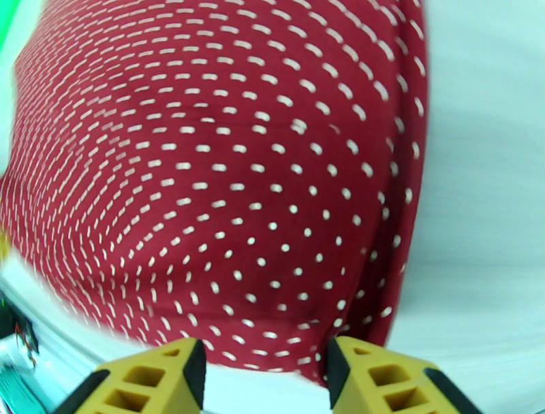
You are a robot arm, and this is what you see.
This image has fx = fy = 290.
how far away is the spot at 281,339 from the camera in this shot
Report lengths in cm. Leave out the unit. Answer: 13.9
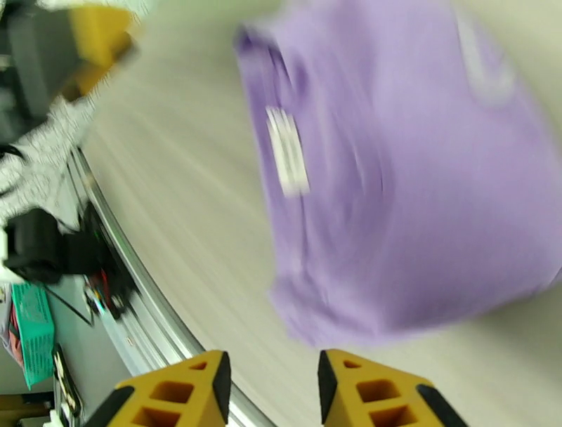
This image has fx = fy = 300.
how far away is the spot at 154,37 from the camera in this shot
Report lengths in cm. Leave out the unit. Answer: 36.9
